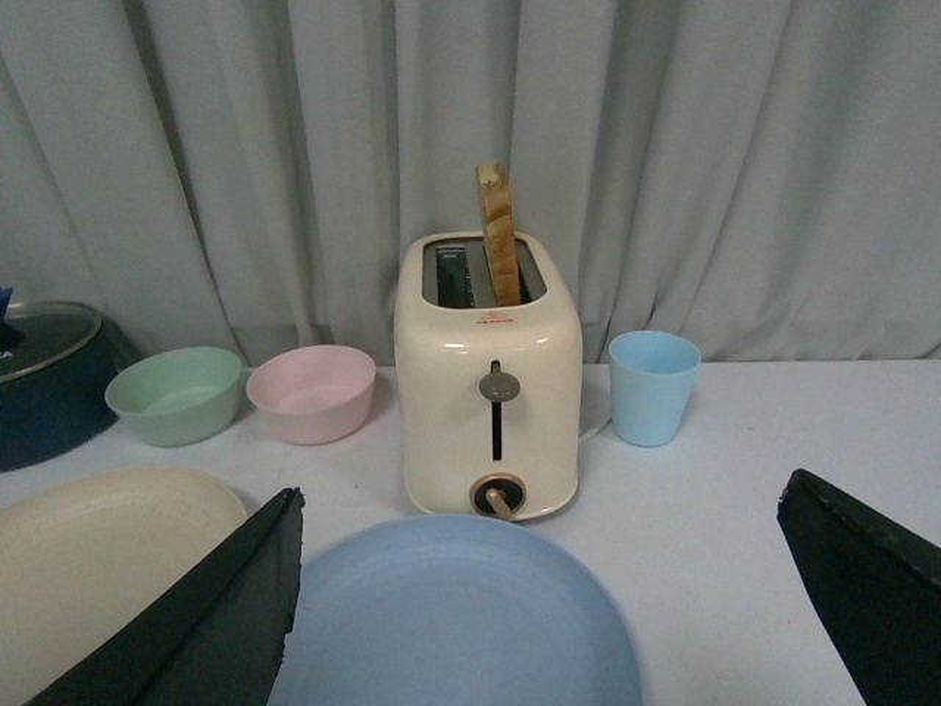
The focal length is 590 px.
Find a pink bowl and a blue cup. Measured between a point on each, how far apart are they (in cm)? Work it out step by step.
Pink bowl: pixel (310, 391), depth: about 58.6 cm
Blue cup: pixel (655, 384), depth: about 47.2 cm
Offset in the image plane: about 30.8 cm
Depth offset = 58.6 - 47.2 = 11.4 cm
Distance = sqrt(offset in the image plane^2 + depth offset^2) = sqrt(30.8^2 + 11.4^2) = 32.8 cm
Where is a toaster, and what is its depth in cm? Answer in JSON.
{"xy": [443, 369], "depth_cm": 36.6}
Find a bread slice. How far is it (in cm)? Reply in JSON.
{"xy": [497, 222], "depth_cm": 40.9}
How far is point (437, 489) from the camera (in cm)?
40.8
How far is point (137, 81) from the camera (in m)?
0.470
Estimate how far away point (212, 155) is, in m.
0.511
